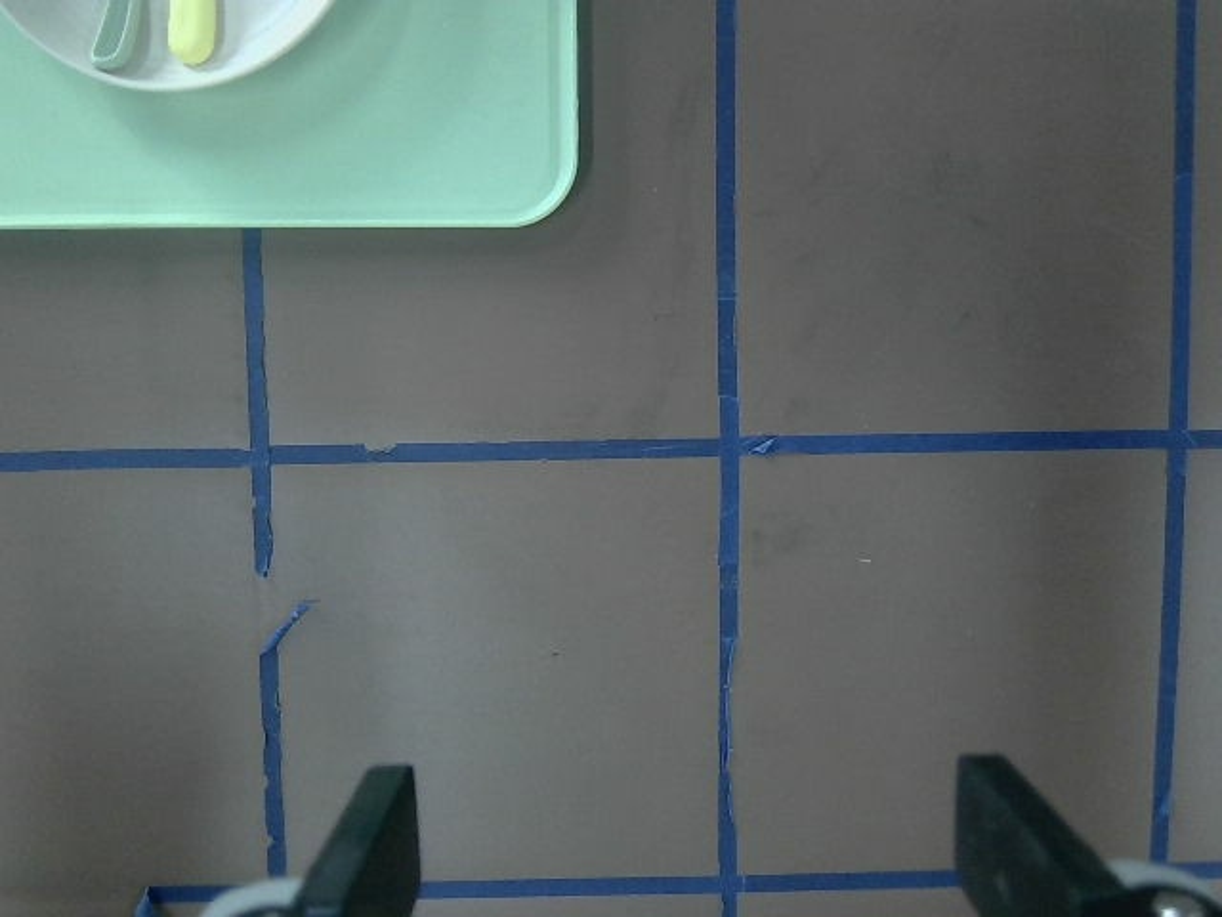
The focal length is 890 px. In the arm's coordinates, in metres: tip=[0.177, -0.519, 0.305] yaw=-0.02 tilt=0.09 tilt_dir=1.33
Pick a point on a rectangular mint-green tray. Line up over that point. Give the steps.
Rectangular mint-green tray: at (417, 113)
Going straight down, the gripper lands at: (632, 564)
Error right in the picture ~ -0.102 m
Error up in the picture ~ 0.230 m
Picture right, in the arm's axes = (cos(yaw), sin(yaw)) = (cos(-0.02), sin(-0.02)) = (1.000, -0.020)
Picture up, in the arm's axes = (-sin(yaw), cos(yaw)) = (0.020, 1.000)
Move = error right * picture right + error up * picture up = -0.102 * (1.000, -0.020) + 0.230 * (0.020, 1.000) = (-0.097, 0.232) m
New position = tip + move = (0.177, -0.519) + (-0.097, 0.232) = (0.080, -0.287) m
Length of the move = sqrt((-0.097)**2 + 0.232**2) = 0.251 m
Already lined up (within 0.02 m)? 0.251 >= 0.02, so no
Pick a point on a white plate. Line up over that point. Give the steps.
White plate: at (256, 42)
Going straight down, the gripper lands at: (632, 564)
Error right in the picture ~ -0.179 m
Error up in the picture ~ 0.265 m
Picture right, in the arm's axes = (cos(yaw), sin(yaw)) = (cos(-0.02), sin(-0.02)) = (1.000, -0.020)
Picture up, in the arm's axes = (-sin(yaw), cos(yaw)) = (0.020, 1.000)
Move = error right * picture right + error up * picture up = -0.179 * (1.000, -0.020) + 0.265 * (0.020, 1.000) = (-0.174, 0.269) m
New position = tip + move = (0.177, -0.519) + (-0.174, 0.269) = (0.003, -0.250) m
Length of the move = sqrt((-0.174)**2 + 0.269**2) = 0.320 m
Already lined up (within 0.02 m)? 0.320 >= 0.02, so no
